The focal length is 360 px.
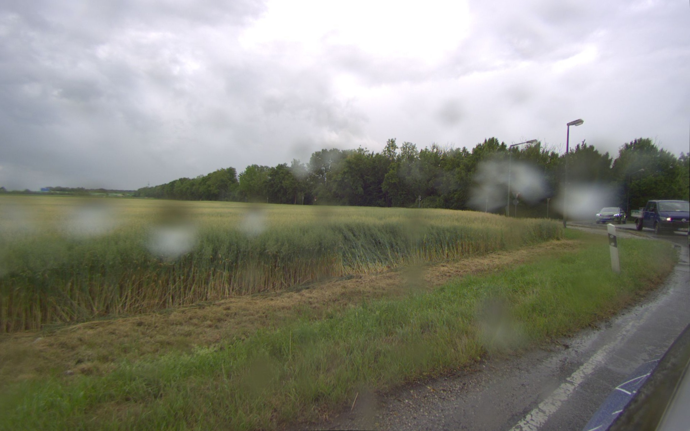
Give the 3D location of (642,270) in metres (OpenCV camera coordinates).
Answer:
(6.29, 1.20, 7.44)

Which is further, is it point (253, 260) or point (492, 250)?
point (492, 250)

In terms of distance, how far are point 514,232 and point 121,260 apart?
13069mm

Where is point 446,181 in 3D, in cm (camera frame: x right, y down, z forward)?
(1860, -499, 6262)

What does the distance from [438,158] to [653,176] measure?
33.7 meters

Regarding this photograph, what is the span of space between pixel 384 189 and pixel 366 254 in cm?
6231

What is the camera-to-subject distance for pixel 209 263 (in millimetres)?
6579

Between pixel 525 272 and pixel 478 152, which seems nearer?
pixel 525 272

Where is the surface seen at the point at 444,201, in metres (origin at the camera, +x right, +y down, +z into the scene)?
(17.90, -1.62, 61.71)

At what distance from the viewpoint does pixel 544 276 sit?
6.87 m

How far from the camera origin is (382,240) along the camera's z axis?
1046 centimetres

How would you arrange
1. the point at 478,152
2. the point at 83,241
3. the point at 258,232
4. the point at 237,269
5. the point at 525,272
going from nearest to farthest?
the point at 83,241 → the point at 237,269 → the point at 258,232 → the point at 525,272 → the point at 478,152

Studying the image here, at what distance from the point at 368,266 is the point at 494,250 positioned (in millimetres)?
5365

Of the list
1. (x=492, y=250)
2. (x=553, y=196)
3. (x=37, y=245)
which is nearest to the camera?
(x=37, y=245)

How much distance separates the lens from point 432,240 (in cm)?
1076

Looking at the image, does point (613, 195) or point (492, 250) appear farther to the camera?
point (613, 195)

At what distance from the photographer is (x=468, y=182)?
56169mm

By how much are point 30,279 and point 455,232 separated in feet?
34.3

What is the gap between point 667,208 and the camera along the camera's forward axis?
20076 mm

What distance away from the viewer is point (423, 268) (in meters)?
9.15

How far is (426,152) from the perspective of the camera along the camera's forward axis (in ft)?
215

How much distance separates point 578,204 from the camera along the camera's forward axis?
49.5 meters

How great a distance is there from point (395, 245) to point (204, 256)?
584 centimetres
